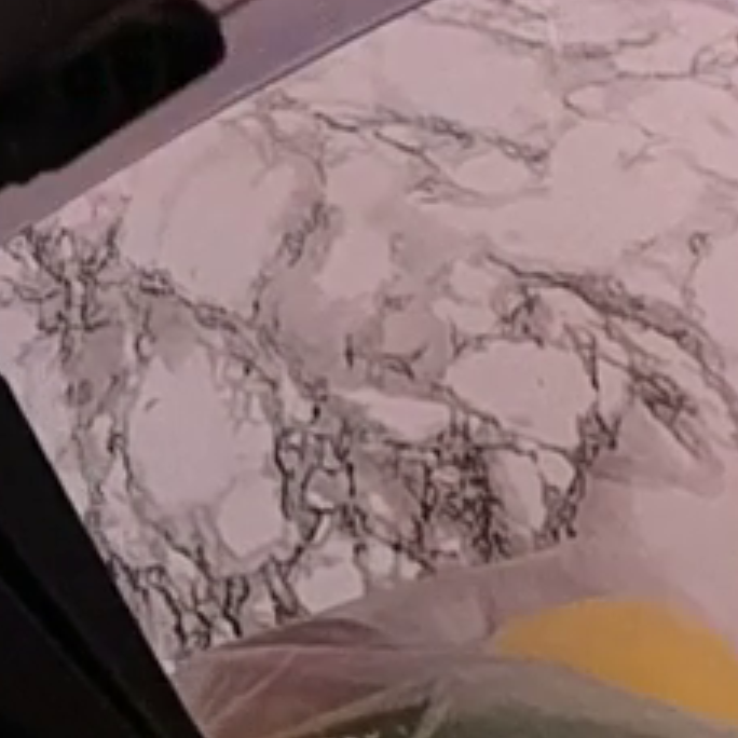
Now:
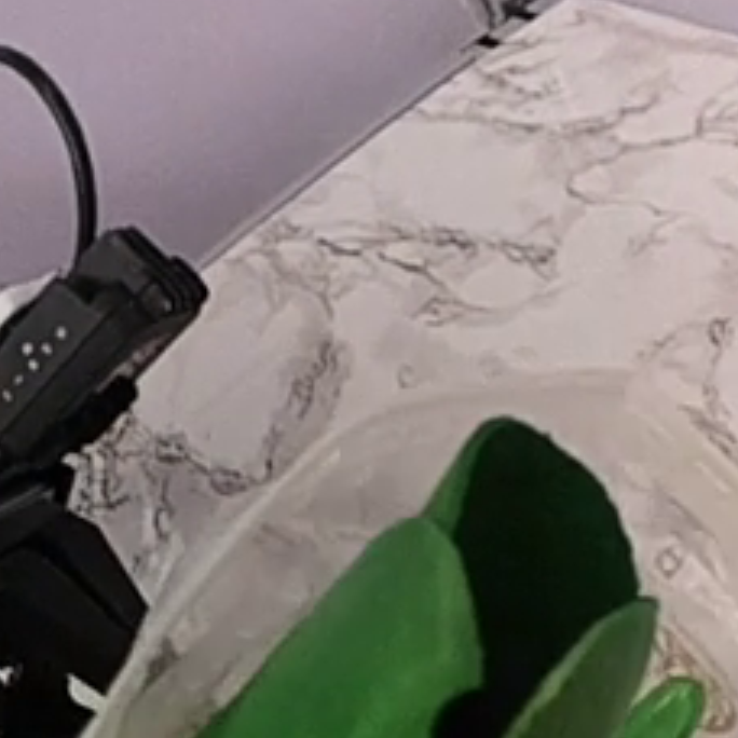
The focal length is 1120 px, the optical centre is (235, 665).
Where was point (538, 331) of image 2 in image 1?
[528, 220]
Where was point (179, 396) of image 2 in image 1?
[165, 236]
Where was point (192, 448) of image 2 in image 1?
[177, 283]
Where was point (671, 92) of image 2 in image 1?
[670, 33]
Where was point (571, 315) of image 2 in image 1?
[560, 210]
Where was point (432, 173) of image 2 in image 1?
[432, 69]
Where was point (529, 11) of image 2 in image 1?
out of view
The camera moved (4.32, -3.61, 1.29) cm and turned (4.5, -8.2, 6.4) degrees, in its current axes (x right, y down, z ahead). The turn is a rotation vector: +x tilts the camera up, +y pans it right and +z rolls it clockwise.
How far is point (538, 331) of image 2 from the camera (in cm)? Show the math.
Same point in image 1: (528, 220)
Lens distortion: too large to triangulate
Estimated depth ≈ 38.3 cm
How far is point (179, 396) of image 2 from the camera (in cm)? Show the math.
Same point in image 1: (165, 236)
Lens distortion: too large to triangulate
Estimated depth ≈ 47.8 cm
